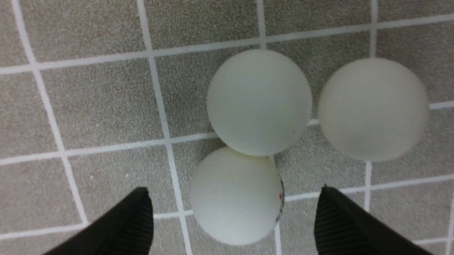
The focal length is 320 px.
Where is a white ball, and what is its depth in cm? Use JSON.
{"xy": [259, 98], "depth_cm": 11.1}
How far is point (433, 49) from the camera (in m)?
0.14
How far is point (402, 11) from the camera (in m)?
0.14
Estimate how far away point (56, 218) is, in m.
0.16
